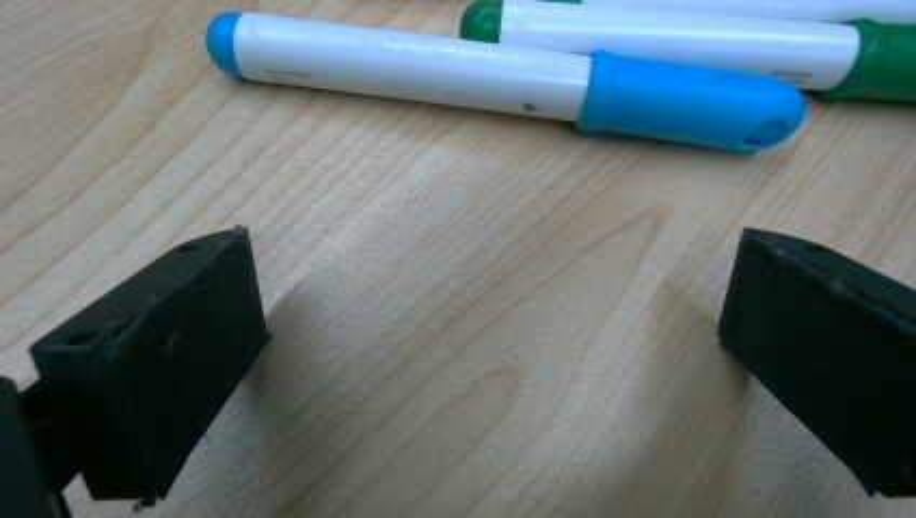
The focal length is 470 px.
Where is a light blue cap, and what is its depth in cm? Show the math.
Location: (657, 100)
Opposite edges: (589, 90), (800, 121)
Apparent size = sqrt((800 - 589)^2 + (121 - 90)^2) = 213 px
Physical size ≈ 4.5 cm
Depth = focal length * physical size / apparent size = 470 * 4.5 / 213 = 9.9 cm
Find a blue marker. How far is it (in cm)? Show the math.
Location: (692, 104)
Opposite edges: (207, 41), (803, 118)
Apparent size = sqrt((803 - 207)^2 + (118 - 41)^2) = 601 px
Physical size ≈ 13.4 cm
Depth = focal length * physical size / apparent size = 470 * 13.4 / 601 = 10.5 cm
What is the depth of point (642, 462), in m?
0.086
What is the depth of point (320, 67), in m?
0.108
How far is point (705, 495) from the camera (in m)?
0.084
